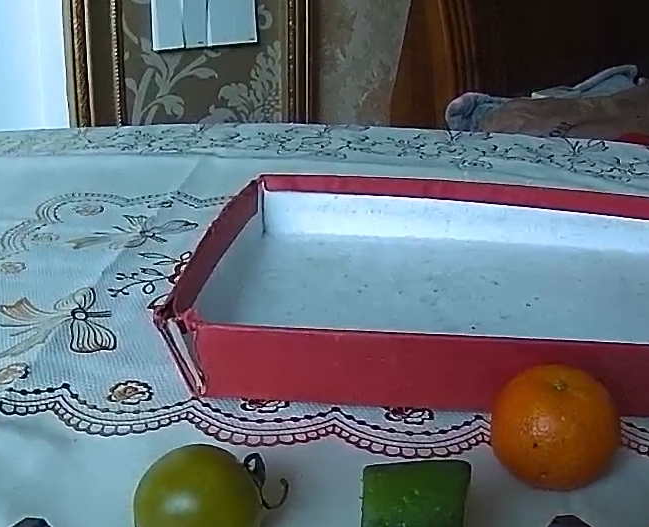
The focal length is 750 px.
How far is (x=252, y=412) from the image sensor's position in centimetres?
26.5

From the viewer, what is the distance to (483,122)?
4.046 ft

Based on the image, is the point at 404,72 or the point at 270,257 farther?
the point at 404,72

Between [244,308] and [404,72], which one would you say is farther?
[404,72]

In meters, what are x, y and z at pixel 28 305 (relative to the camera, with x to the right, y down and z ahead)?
(-0.145, 0.019, 0.349)

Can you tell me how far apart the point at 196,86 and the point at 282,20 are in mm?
185

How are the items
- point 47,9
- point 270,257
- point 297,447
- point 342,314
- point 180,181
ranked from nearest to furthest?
point 297,447, point 342,314, point 270,257, point 180,181, point 47,9

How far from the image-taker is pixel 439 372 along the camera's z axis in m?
0.253

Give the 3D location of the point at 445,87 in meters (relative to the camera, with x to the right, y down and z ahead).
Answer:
(0.215, -0.317, 1.307)

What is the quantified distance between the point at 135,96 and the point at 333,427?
85.2cm

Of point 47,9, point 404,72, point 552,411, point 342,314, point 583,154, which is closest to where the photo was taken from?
point 552,411

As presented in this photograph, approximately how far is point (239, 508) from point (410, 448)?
0.079 m

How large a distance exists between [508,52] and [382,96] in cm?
27.1

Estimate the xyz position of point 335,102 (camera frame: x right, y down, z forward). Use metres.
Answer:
(0.020, -0.288, 1.322)

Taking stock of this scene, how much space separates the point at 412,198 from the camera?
42.7 centimetres

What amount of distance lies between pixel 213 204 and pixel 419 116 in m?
0.924

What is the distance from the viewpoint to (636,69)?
1795mm

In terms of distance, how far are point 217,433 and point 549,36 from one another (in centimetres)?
146.7

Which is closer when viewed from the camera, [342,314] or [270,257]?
[342,314]

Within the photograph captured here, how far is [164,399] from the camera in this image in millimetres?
273

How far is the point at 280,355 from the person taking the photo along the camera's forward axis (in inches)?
9.94

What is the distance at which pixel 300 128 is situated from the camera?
71.4cm

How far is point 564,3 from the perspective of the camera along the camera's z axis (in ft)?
5.064
